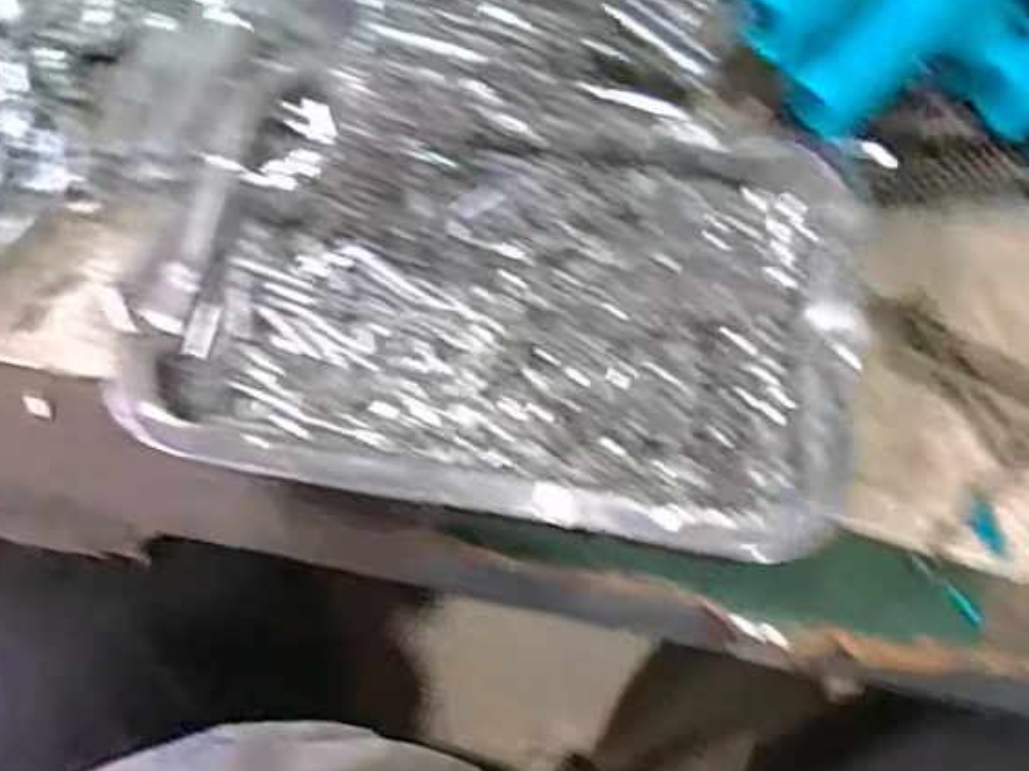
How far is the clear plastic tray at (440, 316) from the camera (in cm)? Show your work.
Opposite edges: (145, 254), (858, 378)
True span: about 26.9 cm
Apparent span = sqrt((858 - 145)^2 + (378 - 254)^2) = 724 px
Focal length: about 1050 px
Depth = focal length * true span / apparent span = 1050 * 26.9 / 724 = 39.0 cm
